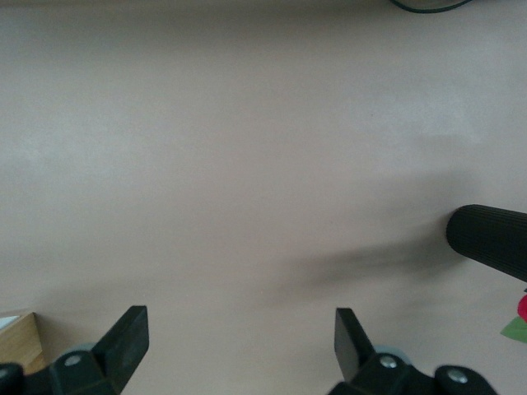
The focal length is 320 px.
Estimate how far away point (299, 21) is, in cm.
52.9
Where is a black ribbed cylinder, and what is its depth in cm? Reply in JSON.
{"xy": [490, 243], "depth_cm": 47.0}
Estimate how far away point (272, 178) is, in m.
0.557
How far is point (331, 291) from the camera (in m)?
0.589
